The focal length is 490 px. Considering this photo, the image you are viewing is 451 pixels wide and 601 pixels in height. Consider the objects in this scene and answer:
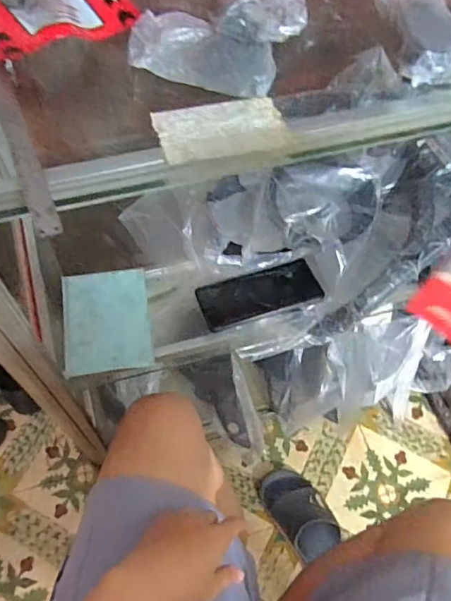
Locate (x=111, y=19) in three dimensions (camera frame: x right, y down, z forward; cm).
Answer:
(-8.9, -21.7, 38.2)

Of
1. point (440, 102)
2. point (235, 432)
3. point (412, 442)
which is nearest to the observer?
point (440, 102)

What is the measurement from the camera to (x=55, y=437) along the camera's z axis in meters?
1.00

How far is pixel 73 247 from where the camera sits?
3.469ft

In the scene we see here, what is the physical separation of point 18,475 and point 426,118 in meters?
0.95

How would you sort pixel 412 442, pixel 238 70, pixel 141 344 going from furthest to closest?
pixel 412 442 → pixel 141 344 → pixel 238 70

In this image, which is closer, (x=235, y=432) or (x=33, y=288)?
(x=33, y=288)

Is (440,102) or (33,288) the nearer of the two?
(440,102)

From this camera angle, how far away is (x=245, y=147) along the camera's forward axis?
0.35 m

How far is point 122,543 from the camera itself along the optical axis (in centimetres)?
47.1

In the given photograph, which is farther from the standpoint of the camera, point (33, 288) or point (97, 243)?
point (97, 243)

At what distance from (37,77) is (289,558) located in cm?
92.9

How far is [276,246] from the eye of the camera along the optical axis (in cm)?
70.1

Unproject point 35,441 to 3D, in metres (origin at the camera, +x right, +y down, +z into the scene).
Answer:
(-0.399, 0.297, 0.991)

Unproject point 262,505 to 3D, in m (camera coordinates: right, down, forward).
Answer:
(0.075, 0.419, 0.995)

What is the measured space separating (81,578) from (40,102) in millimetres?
436

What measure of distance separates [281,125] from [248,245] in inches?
12.82

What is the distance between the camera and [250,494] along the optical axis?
1.00 metres

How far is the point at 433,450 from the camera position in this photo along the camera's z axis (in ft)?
3.52

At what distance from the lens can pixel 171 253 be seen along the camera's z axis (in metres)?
0.74

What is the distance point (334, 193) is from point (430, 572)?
0.50 metres

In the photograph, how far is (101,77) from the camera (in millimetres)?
403

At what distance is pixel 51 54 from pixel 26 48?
0.04 metres
